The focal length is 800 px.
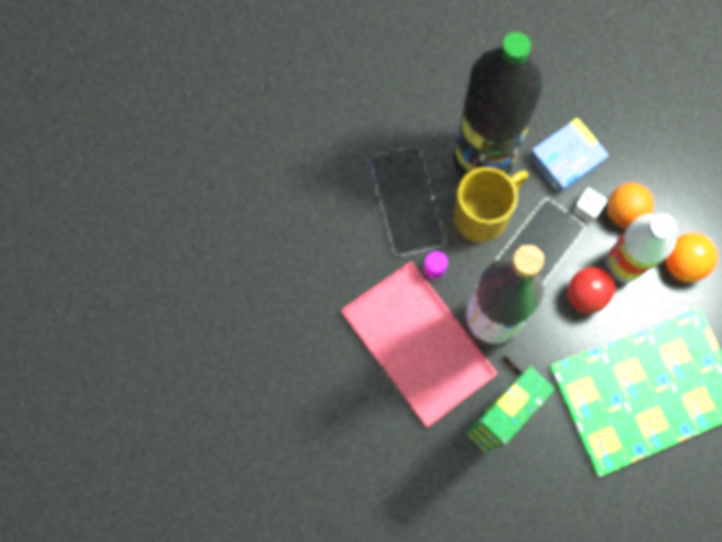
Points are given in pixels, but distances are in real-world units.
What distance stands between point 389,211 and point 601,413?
0.41 meters

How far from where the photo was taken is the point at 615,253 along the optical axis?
3.534 feet

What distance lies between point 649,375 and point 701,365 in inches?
3.03

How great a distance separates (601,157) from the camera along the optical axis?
3.726 ft

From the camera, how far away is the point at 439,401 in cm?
107.3

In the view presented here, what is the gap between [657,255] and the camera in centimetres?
100.1

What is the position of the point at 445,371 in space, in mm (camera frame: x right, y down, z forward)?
(115, 136, 1084)

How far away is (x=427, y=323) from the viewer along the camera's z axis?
3.617 feet

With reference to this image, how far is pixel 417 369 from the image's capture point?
3.561ft

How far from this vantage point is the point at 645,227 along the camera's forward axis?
995mm

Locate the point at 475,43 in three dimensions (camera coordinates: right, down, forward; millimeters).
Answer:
(176, -350, 1224)

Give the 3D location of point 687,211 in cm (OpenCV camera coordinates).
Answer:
(48.2, -8.9, 114.1)

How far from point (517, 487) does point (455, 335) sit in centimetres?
21.9

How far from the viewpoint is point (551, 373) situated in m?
1.08

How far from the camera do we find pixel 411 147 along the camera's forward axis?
3.841 ft
